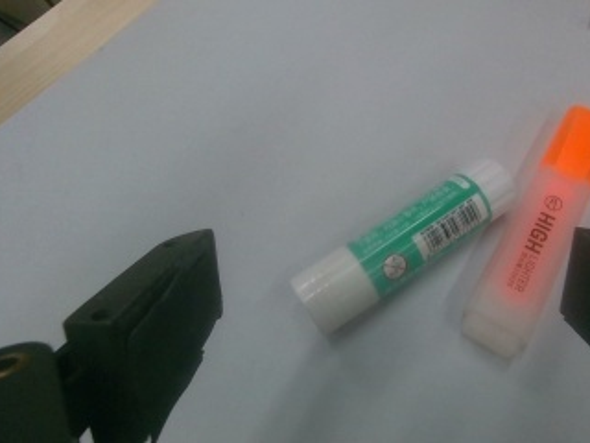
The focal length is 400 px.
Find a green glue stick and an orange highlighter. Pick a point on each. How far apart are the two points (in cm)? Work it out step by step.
Green glue stick: at (353, 279), depth: about 14.5 cm
Orange highlighter: at (502, 311), depth: about 14.7 cm
Difference across the image: about 5.6 cm
Depth difference = 14.7 - 14.5 = 0.2 cm
Total distance = sqrt(difference across the image^2 + depth difference^2) = sqrt(5.6^2 + 0.2^2) = 5.6 cm
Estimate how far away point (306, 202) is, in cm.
18.8
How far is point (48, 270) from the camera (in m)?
0.18
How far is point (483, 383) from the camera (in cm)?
15.0
